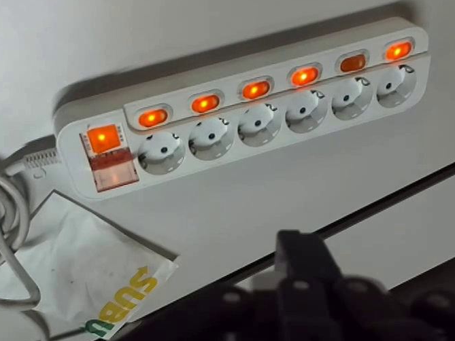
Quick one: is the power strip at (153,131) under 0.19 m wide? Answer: Yes
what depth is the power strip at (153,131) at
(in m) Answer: ~0.383 m
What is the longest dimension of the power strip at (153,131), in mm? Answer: ~315 mm
